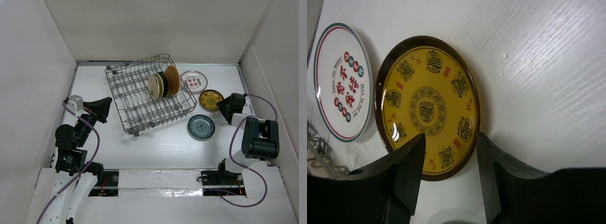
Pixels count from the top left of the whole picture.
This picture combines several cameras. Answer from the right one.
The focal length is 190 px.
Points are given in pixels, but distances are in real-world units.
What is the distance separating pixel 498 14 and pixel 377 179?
0.512 feet

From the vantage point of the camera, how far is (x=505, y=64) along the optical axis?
0.520 feet

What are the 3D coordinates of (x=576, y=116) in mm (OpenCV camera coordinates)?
(87, 2, 134)

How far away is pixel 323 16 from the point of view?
0.328 meters

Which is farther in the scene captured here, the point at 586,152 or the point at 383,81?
the point at 383,81

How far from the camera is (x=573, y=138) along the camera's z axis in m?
0.137

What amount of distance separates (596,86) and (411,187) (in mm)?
138

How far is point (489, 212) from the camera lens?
0.094 meters

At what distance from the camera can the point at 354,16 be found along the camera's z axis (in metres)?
0.274

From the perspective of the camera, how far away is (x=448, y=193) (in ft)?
0.685

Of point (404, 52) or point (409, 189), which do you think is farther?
point (404, 52)

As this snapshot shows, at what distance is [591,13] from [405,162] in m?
0.151

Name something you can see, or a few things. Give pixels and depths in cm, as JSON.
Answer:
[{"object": "yellow plate", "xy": [427, 107], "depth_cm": 20.0}]

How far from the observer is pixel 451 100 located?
0.593 feet

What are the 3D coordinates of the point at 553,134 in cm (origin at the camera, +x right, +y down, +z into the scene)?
(7.6, 1.7, 14.4)

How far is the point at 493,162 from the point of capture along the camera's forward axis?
0.085 metres

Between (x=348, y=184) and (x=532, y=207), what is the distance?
0.047 m

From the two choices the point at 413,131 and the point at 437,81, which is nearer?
the point at 437,81
